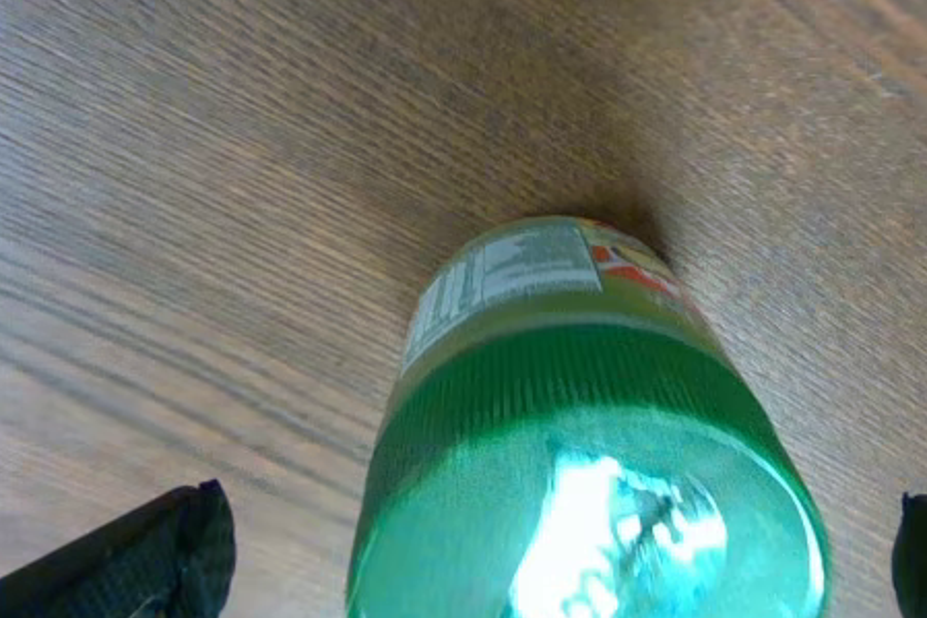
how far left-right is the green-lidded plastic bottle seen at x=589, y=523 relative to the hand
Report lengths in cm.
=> 0.6 right
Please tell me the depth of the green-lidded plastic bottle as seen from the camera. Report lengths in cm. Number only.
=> 9.0
